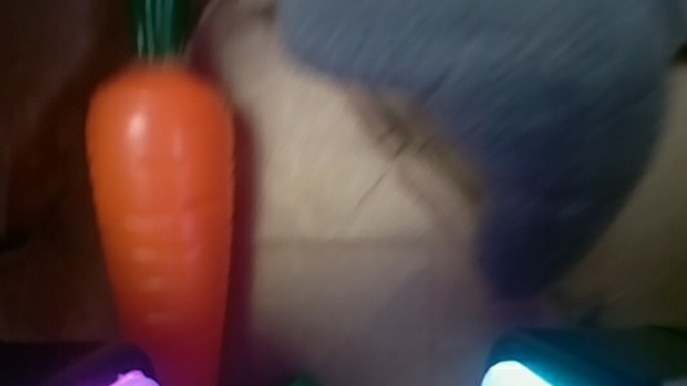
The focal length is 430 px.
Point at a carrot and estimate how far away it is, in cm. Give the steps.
Location: (159, 123)
Edges: (93, 193), (233, 193)
Apparent size = 233 - 93 = 140 px
True size ≈ 2.8 cm
Distance = focal length * true size / apparent size = 430 * 2.8 / 140 = 8.6 cm
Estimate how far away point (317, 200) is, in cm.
9.8
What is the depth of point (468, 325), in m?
0.092
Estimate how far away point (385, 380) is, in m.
0.097
